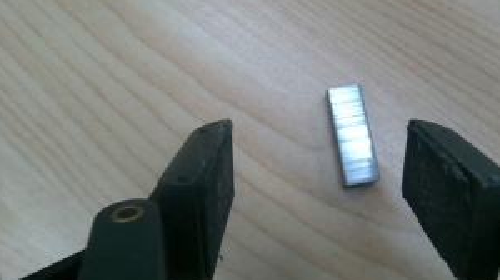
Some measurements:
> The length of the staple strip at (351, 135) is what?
4 cm
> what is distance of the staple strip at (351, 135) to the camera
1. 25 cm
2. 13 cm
2
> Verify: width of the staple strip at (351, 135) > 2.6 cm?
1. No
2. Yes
1
